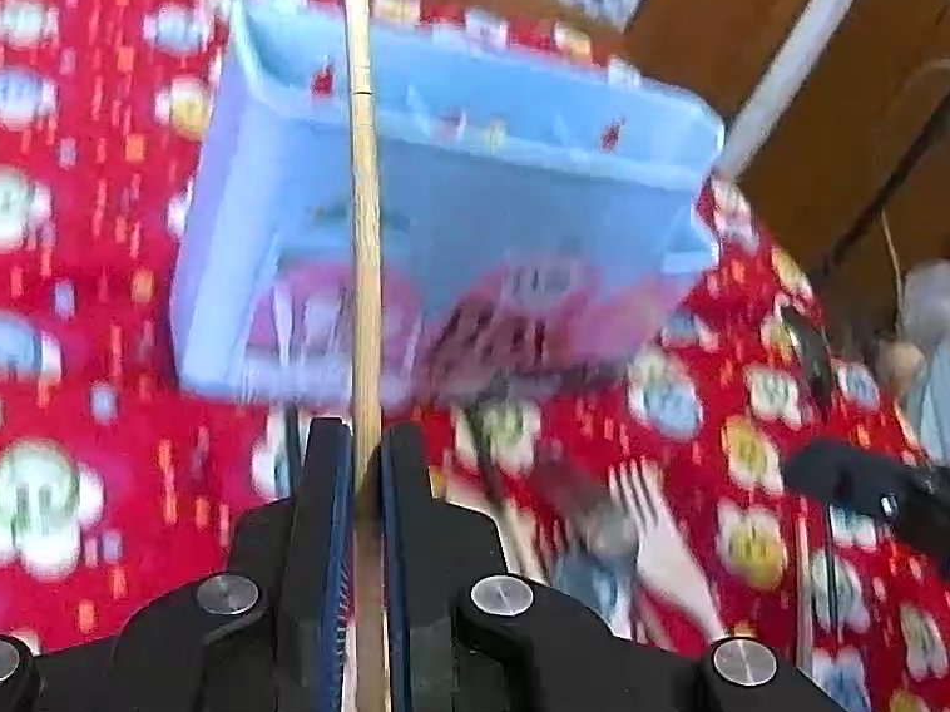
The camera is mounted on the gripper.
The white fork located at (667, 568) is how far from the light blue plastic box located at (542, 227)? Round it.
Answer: 5 in
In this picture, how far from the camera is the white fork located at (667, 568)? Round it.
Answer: 10 in
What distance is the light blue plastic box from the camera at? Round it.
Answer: 9 in
